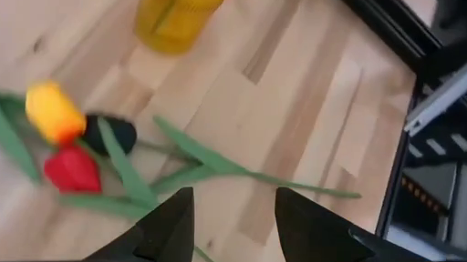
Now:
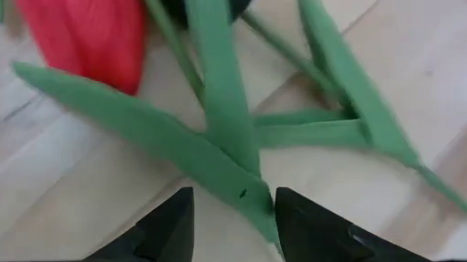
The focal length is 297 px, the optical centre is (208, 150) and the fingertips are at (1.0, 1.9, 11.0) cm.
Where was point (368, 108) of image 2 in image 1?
[205, 161]
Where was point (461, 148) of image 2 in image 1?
[273, 155]
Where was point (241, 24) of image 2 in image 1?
[136, 148]
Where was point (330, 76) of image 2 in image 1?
[183, 152]
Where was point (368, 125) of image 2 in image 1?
[208, 168]
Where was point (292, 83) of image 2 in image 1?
[169, 160]
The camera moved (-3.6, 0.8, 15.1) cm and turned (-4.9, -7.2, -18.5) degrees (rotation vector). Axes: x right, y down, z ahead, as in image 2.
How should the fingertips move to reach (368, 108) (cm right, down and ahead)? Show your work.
Match in image 1: (205, 161)
Lens distortion: small
Without the rotation = (205, 161) rotated by (4.9, 7.2, 18.5) degrees = (243, 140)
Parallax in x = 243 - 368 = -125 px
Pixels from centre = 243 - 208 = 35 px
Depth = (focal length × move right - pixels from centre × move ahead) / parallax = (297 × (-3.6) - 35 × 15.1) / (-125) = (-1069.2 - 528.5) / (-125) = -1597.7 / (-125) = 12.8 cm
Right of the camera = (x - centre x) × depth / focal length = (368 - 208) × 12.8 / 297 = 6.9 cm
Down from the camera = (y - centre y) × depth / focal length = (108 - 150) × 12.8 / 297 = -1.8 cm
Offset = (right, down, depth) - fingertips = (6.9, -1.8, 12.8) - (1.0, 1.9, 11.0) = (5.9, -3.7, 1.8) cm
Between the fingers? no
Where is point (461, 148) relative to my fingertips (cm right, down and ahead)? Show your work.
Match in image 1: (273, 155)
Lens distortion: small
Without the rotation = (273, 155) rotated by (4.9, 7.2, 18.5) degrees = (312, 157)
Parallax in x = 312 - 461 = -149 px
Pixels from centre = 312 - 208 = 104 px
Depth = (focal length × move right - pixels from centre × move ahead) / parallax = (297 × (-3.6) - 104 × 15.1) / (-149) = (-1069.2 - 1570.4) / (-149) = -2639.6 / (-149) = 17.7 cm
Right of the camera ≈ 15.3 cm
Down from the camera ≈ -0.1 cm
Offset = (right, down, depth) - fingertips = (15.3, -0.1, 17.7) - (1.0, 1.9, 11.0) = (14.3, -2.0, 6.7) cm
Between the fingers? no
